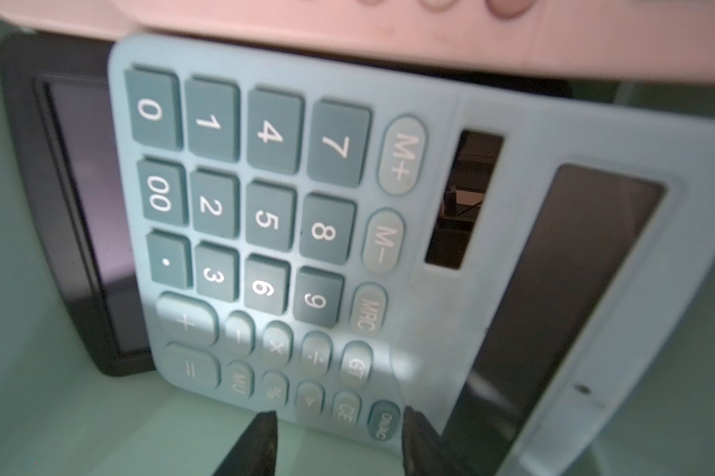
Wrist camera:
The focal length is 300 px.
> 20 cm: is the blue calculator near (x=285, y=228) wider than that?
no
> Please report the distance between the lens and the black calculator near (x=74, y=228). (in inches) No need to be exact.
around 4 in
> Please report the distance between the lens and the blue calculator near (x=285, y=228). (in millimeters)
around 84 mm
